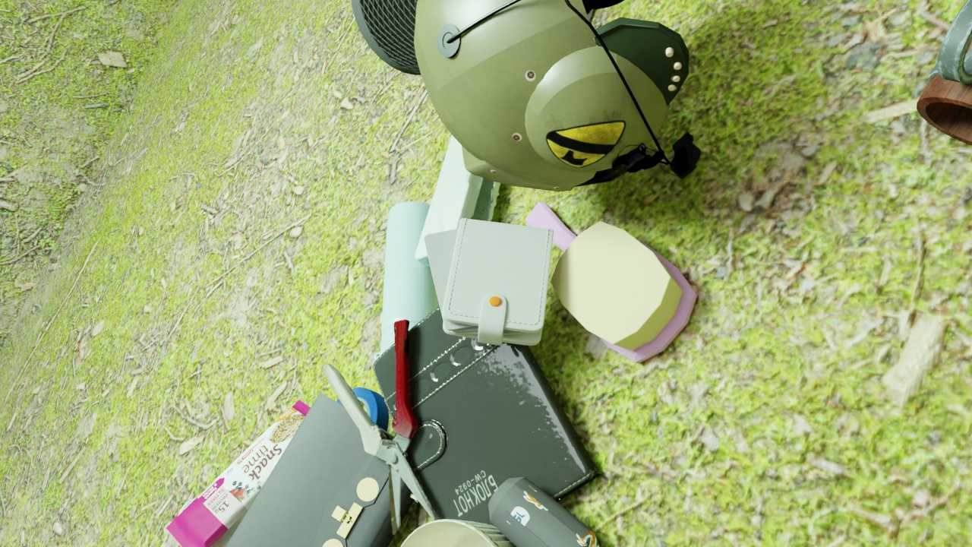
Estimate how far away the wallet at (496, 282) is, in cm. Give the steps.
Edges: (488, 221), (489, 344)
True size parallel to the image plane ~ 10.9 cm
Apparent size = sqrt((489 - 488)**2 + (344 - 221)**2) = 123 px
Focal length ~ 700 px
Depth = focal length * true size / apparent size = 700 * 10.9 / 123 = 62.0 cm
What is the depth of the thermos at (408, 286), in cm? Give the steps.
Edges: (399, 203), (390, 346)
True size parallel to the image plane ~ 16.1 cm
Apparent size = sqrt((399 - 390)**2 + (346 - 203)**2) = 143 px
Depth = focal length * true size / apparent size = 700 * 16.1 / 143 = 78.8 cm
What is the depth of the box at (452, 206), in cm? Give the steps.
Edges: (456, 140), (419, 260)
True size parallel to the image plane ~ 14.2 cm
Apparent size = sqrt((456 - 419)**2 + (260 - 140)**2) = 126 px
Depth = focal length * true size / apparent size = 700 * 14.2 / 126 = 78.9 cm
